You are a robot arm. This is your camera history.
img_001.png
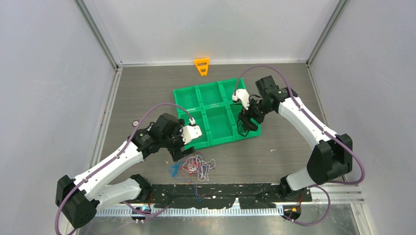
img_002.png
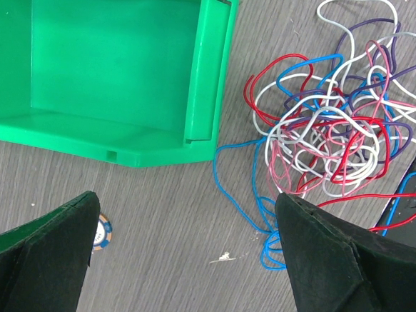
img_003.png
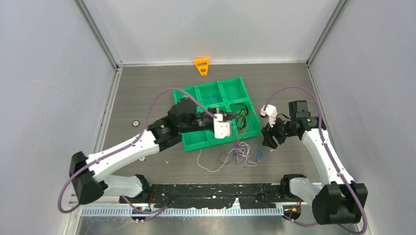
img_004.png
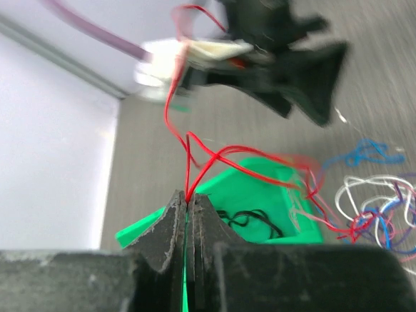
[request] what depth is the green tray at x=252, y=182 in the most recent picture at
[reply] approx. 43.8cm
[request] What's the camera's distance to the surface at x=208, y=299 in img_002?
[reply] approx. 28.4cm
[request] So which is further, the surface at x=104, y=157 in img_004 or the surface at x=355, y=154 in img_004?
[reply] the surface at x=104, y=157 in img_004
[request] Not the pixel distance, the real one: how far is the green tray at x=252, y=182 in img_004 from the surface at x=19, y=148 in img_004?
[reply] approx. 51.5cm
